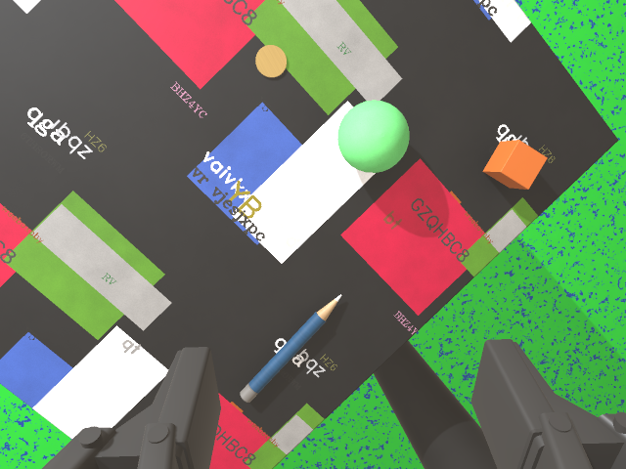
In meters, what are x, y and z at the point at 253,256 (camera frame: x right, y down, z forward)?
(-0.052, 0.019, 0.387)

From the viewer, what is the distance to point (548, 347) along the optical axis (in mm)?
1205

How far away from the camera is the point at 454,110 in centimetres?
38.7

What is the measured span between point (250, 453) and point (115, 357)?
0.154 meters

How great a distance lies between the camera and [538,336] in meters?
1.196

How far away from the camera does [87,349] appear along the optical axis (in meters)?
0.383

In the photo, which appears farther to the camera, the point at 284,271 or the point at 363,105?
the point at 284,271

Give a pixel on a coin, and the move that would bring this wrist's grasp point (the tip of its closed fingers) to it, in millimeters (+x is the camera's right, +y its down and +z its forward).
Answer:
(271, 61), offset (-44, -184, 230)

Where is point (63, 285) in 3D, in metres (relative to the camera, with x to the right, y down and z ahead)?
(-0.211, 0.043, 0.372)

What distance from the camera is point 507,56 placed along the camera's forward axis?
38.5cm

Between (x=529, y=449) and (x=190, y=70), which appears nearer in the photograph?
(x=529, y=449)

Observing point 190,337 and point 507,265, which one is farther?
point 507,265

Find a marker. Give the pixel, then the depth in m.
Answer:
(287, 352), 0.392 m

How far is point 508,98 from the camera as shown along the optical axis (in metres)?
0.391

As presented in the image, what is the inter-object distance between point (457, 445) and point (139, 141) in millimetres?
471

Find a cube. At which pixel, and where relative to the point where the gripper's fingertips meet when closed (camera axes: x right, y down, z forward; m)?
[514,164], offset (0.159, -0.101, 0.238)

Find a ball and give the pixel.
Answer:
(373,136)

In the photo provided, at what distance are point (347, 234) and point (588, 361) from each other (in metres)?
1.165

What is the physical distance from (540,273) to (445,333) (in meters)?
0.298

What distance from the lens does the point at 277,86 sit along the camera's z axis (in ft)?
1.203

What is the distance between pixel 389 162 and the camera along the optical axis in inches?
13.43
